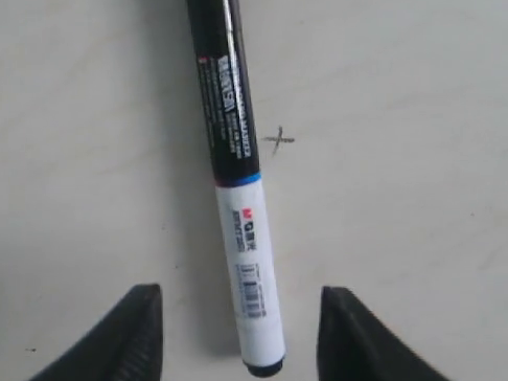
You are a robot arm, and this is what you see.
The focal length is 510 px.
The approach-axis offset between the TCP and the marker at (x=238, y=200) is 0.042m.
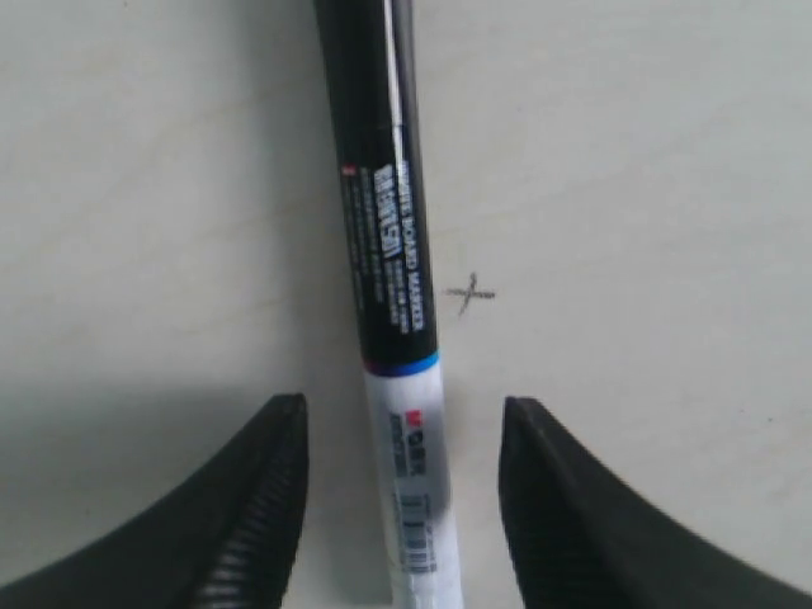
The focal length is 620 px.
The approach-axis offset between the TCP and the small pencilled cross at (x=472, y=294) is 0.015m.
